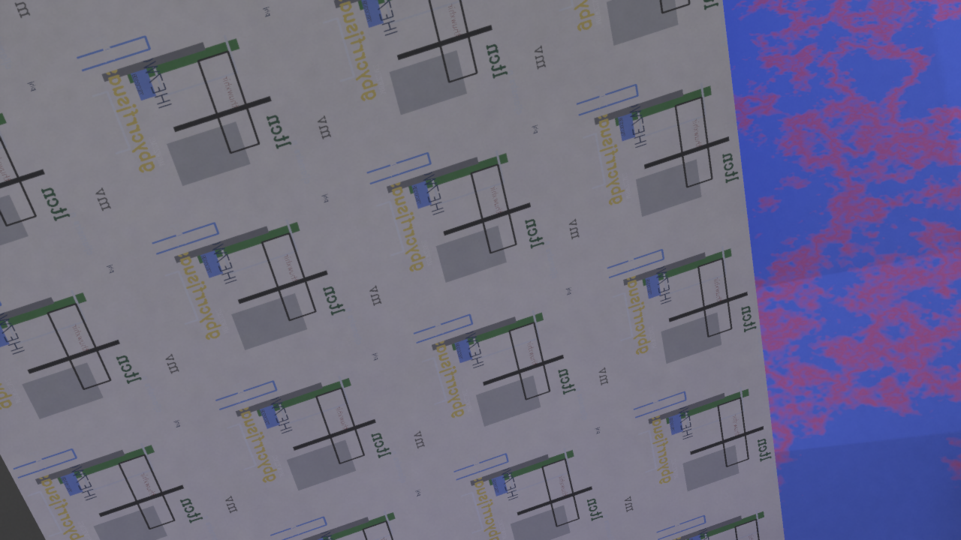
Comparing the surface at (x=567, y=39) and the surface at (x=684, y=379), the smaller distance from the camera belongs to the surface at (x=567, y=39).
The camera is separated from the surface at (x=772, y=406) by 24.1 inches.
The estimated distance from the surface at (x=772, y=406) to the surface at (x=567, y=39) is 9.3 inches.
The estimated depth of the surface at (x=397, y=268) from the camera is 17.3 inches.
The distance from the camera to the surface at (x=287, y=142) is 16.1 inches.
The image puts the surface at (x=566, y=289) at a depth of 18.1 inches.
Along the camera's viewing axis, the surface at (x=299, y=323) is 17.4 inches out.
